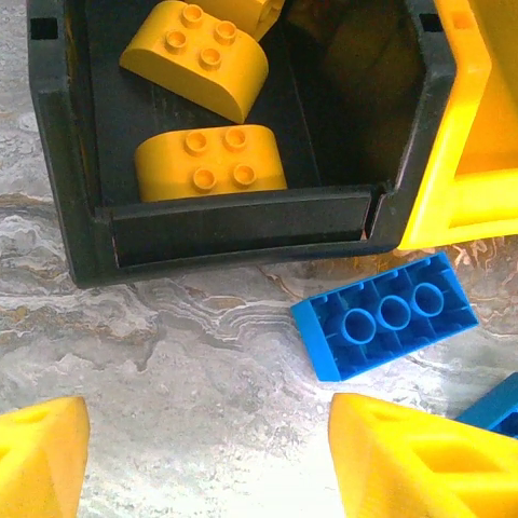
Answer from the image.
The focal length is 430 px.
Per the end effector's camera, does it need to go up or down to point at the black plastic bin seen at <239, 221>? Up.
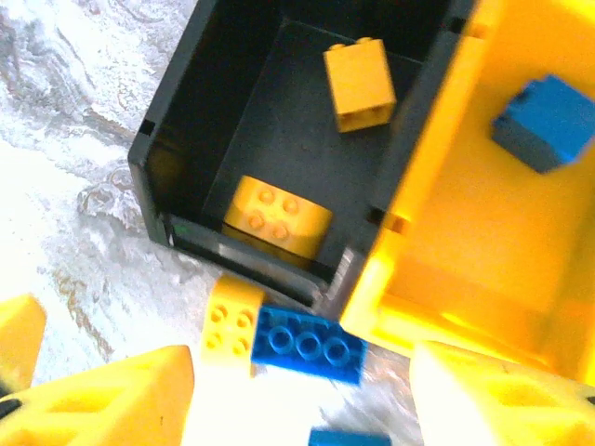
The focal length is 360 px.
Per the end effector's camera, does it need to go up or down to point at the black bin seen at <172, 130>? Up.
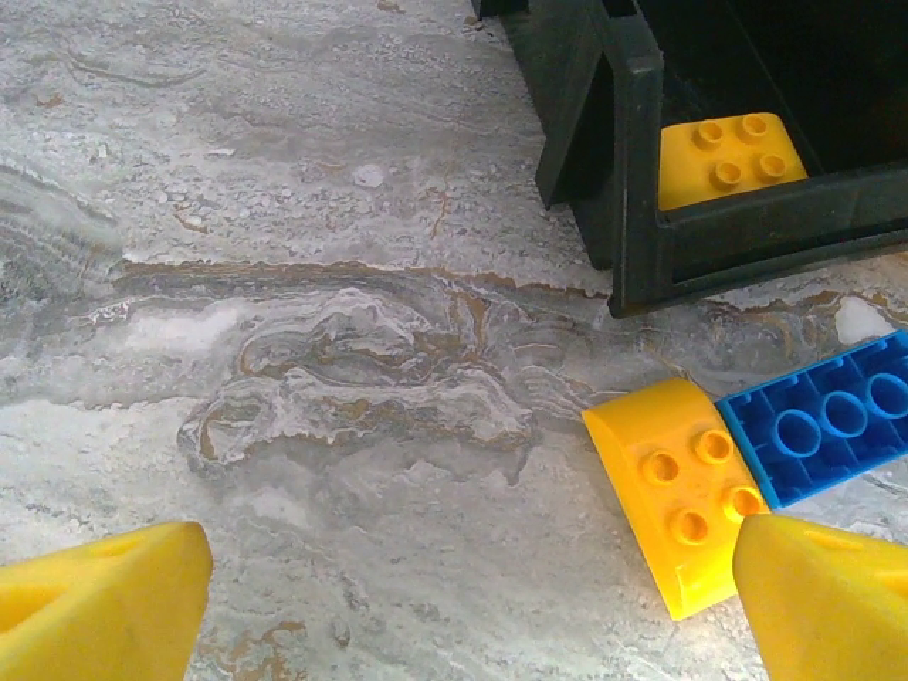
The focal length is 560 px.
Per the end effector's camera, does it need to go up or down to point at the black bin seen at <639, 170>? Up.
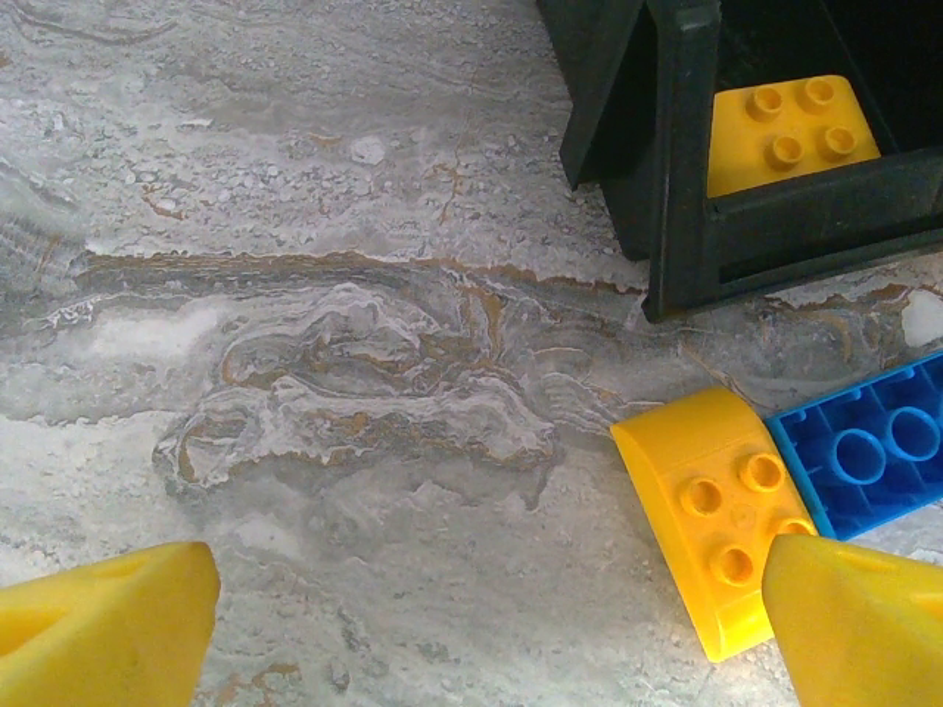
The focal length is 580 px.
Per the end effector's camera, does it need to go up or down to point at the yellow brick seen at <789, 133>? Up.
